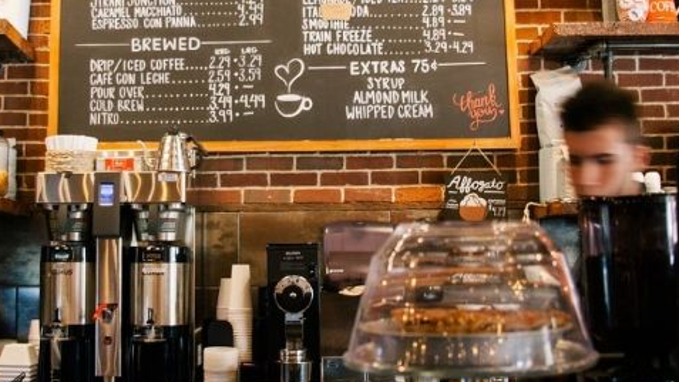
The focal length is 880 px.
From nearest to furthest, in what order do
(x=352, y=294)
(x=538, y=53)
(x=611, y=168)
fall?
1. (x=611, y=168)
2. (x=352, y=294)
3. (x=538, y=53)

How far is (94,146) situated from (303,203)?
882 millimetres

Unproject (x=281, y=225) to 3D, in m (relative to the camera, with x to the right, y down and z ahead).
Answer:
(-0.24, 0.14, 3.62)

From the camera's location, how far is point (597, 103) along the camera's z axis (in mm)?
2674

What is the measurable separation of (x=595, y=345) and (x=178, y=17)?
2505 mm

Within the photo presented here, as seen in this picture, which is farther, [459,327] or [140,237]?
[140,237]

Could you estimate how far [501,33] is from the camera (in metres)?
3.70

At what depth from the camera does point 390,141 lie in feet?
11.9

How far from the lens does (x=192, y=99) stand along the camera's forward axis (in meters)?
3.62

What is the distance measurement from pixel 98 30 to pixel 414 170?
1.45 m

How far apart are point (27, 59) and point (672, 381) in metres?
2.91

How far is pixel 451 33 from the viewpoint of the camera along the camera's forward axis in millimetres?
3689

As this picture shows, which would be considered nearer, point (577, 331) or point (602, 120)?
point (577, 331)

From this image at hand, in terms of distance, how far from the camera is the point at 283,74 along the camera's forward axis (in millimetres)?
3640

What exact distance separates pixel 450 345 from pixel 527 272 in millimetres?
200

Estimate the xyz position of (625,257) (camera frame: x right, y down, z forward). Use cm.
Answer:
(49, 11, 157)

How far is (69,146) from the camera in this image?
323 centimetres

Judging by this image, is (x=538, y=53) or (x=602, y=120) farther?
(x=538, y=53)

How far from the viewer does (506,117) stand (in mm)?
3668

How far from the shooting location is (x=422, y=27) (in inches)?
145

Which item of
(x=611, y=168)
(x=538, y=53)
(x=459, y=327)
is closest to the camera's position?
(x=459, y=327)

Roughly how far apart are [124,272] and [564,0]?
2168 mm

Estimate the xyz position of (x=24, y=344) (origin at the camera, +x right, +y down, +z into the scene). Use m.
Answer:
(-1.16, 0.57, 3.21)
